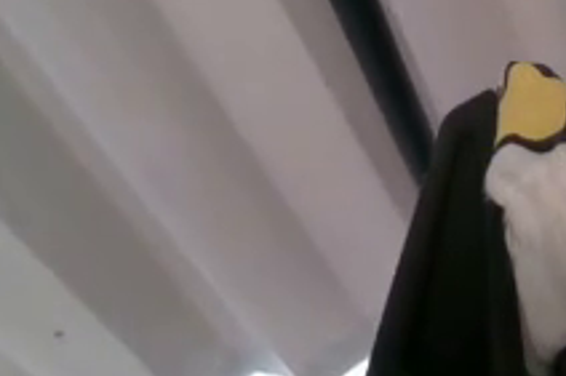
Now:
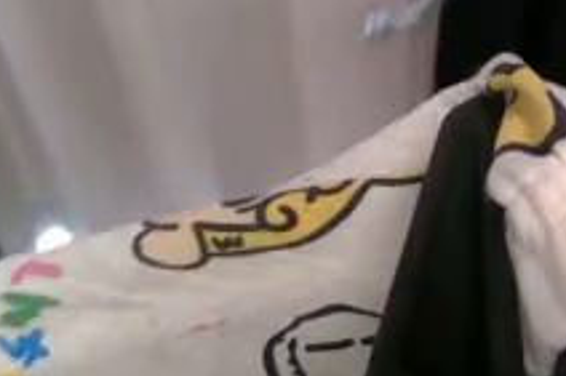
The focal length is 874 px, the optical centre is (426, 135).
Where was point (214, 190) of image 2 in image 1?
out of view
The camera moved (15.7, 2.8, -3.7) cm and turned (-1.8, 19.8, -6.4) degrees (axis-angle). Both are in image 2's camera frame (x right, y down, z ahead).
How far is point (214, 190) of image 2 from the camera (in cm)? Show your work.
In image 1: out of view, so can't triangulate
Estimated depth ≈ 134.2 cm
